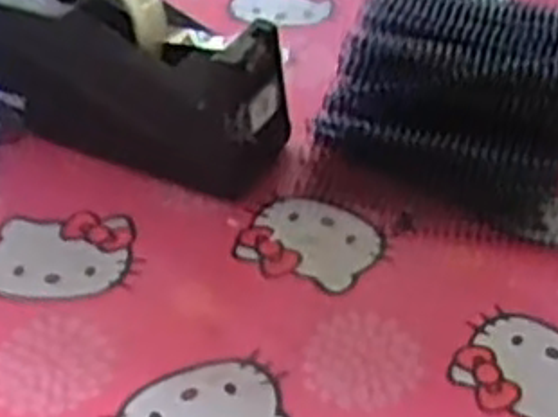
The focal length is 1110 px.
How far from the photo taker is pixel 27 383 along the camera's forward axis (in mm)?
564

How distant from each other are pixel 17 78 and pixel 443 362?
31.4 cm

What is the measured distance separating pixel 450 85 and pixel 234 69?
148 millimetres

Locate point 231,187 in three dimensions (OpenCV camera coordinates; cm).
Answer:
(-2.9, -1.3, 69.2)

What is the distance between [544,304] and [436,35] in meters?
0.211

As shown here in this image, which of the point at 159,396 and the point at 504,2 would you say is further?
the point at 504,2

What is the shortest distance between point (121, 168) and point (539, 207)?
0.260 meters

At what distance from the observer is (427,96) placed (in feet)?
2.306

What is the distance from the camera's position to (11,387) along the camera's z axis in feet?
1.841

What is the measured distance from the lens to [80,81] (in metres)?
0.663

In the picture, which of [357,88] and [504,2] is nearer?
[357,88]

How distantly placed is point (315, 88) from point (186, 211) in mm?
180

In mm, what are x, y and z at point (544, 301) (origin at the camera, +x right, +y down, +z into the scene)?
(150, 52, 616)

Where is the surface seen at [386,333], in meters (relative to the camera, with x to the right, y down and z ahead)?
(0.058, 0.067, 0.593)

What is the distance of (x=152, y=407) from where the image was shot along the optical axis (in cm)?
55.1

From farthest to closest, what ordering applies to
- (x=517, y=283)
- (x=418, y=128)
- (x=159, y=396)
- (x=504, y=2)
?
1. (x=504, y=2)
2. (x=418, y=128)
3. (x=517, y=283)
4. (x=159, y=396)

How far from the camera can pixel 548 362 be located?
0.582 meters

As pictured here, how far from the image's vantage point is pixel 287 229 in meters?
0.655

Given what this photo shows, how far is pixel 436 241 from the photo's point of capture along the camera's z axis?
0.651 m

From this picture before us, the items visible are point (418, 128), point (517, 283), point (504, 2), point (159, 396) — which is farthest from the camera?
point (504, 2)

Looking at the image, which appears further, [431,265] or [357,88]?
[357,88]

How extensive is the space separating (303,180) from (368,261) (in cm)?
7.7

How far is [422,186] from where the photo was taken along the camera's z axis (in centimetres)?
67.5
